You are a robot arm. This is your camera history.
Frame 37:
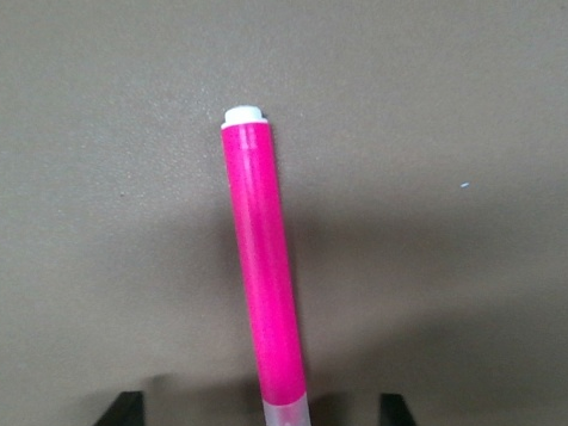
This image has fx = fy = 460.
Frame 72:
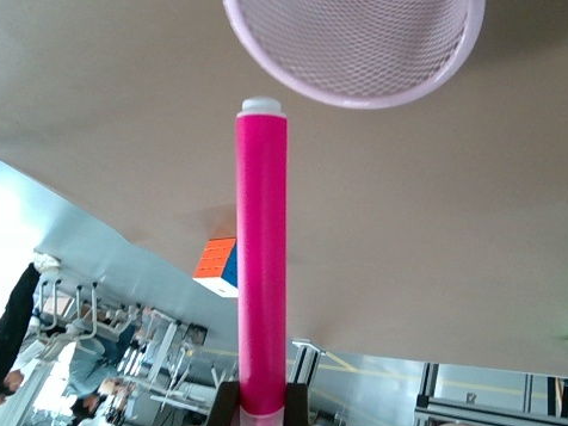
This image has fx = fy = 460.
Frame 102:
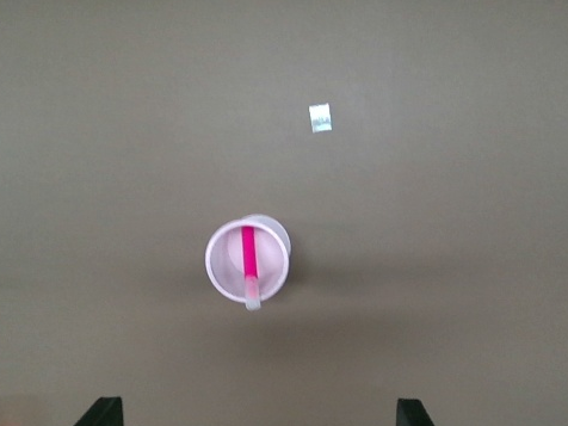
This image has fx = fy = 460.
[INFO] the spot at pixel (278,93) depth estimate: 56 cm
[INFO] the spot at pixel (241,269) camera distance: 55 cm
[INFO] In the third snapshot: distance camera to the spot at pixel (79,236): 61 cm
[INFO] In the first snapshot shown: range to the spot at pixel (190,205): 15 cm
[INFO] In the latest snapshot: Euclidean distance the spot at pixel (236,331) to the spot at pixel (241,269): 10 cm
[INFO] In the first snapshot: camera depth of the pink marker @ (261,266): 14 cm
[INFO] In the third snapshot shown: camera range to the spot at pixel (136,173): 59 cm
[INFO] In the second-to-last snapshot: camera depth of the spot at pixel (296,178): 45 cm
